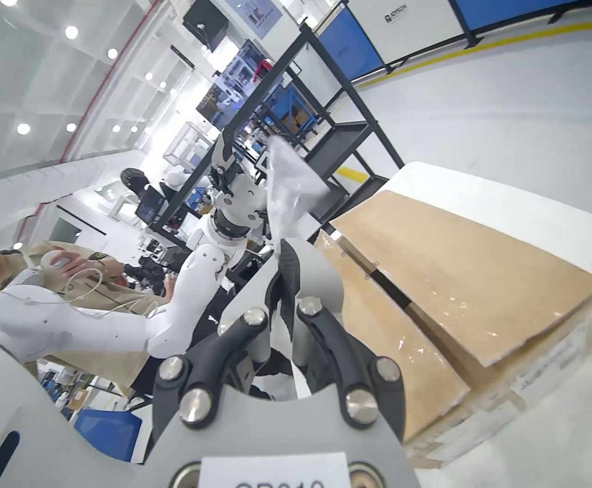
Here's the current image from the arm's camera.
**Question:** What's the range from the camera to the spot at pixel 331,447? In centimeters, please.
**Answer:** About 5.0 cm.

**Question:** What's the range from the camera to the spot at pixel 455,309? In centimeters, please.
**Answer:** About 19.1 cm.

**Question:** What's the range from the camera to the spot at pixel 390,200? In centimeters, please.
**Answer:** About 37.1 cm.

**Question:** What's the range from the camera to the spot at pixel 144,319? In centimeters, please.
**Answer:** About 51.9 cm.

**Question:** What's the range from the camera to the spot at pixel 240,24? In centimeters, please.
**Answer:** About 305.5 cm.

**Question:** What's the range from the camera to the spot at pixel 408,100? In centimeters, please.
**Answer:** About 212.2 cm.

